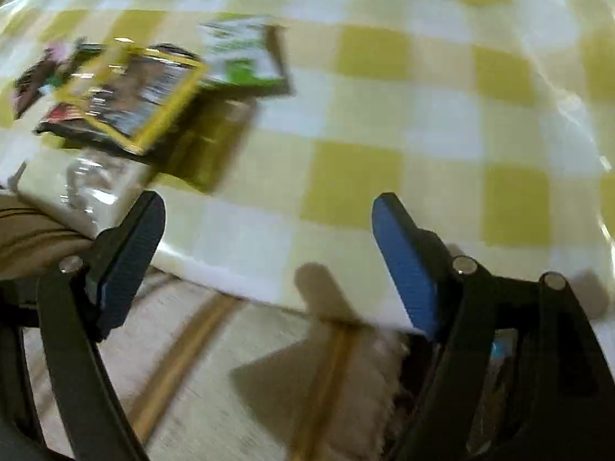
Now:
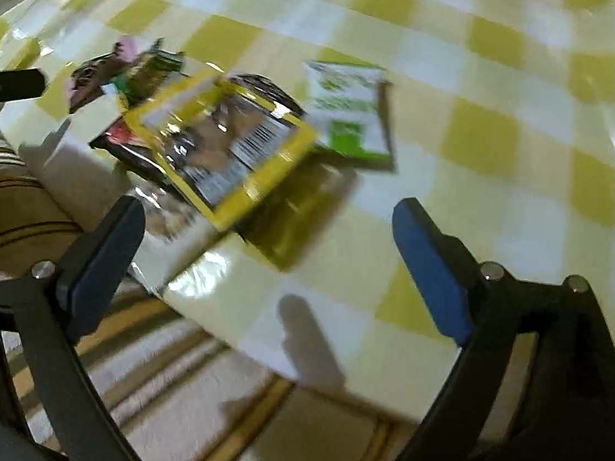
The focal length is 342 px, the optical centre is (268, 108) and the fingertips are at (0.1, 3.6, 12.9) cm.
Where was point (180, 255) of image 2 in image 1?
[120, 201]
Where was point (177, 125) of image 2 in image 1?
[96, 87]
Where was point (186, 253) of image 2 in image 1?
[125, 199]
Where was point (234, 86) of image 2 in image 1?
[140, 49]
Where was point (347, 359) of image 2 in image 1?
[281, 260]
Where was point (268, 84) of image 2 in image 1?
[172, 48]
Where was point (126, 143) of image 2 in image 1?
[63, 120]
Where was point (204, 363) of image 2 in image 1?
[150, 292]
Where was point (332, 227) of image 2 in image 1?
[245, 150]
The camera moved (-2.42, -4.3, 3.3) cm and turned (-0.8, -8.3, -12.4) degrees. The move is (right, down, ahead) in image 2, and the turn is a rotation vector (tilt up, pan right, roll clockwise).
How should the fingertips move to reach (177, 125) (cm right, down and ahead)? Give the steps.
In image 1: (96, 87)
Lens distortion: too large to triangulate
Depth ≈ 16.7 cm
Right of the camera ≈ -4.6 cm
Down from the camera ≈ 0.9 cm
Offset = (right, down, depth) − fingertips = (-4.6, 0.9, 16.7) − (0.1, 3.6, 12.9) = (-4.7, -2.7, 3.8) cm
Between the fingers? no
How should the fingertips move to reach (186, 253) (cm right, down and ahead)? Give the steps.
In image 1: (125, 199)
Lens distortion: too large to triangulate
Depth ≈ 16.7 cm
Right of the camera ≈ -4.4 cm
Down from the camera ≈ 7.8 cm
Offset = (right, down, depth) − fingertips = (-4.4, 7.8, 16.7) − (0.1, 3.6, 12.9) = (-4.5, 4.2, 3.8) cm
Between the fingers? no
